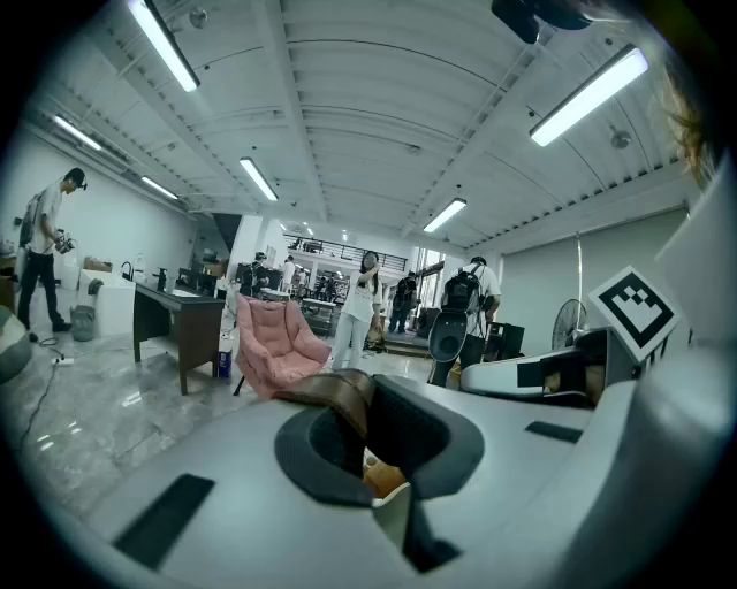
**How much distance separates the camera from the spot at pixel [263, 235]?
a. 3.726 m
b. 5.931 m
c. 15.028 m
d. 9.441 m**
a.

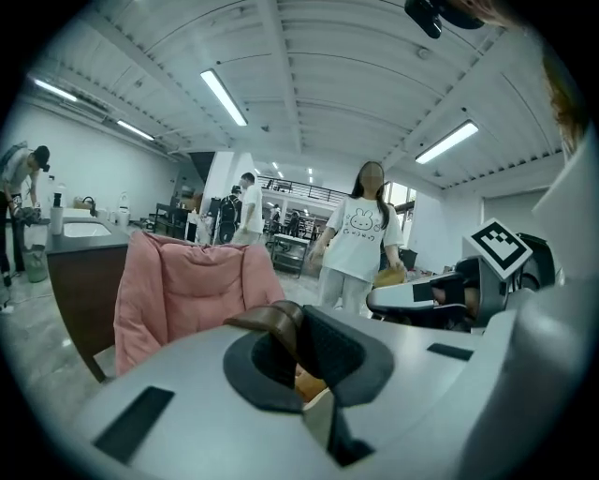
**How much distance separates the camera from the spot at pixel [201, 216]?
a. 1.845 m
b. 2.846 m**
b.

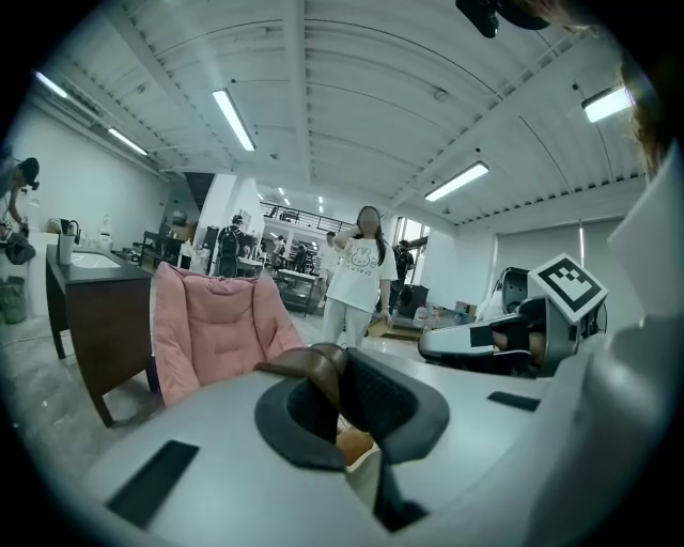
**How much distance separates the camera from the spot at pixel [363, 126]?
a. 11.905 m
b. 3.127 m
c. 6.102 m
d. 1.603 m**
d.

